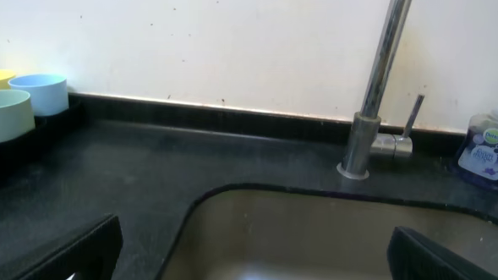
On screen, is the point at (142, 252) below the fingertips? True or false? true
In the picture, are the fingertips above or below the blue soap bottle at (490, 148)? below
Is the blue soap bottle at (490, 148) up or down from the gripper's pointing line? down
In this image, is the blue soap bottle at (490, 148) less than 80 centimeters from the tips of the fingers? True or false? true
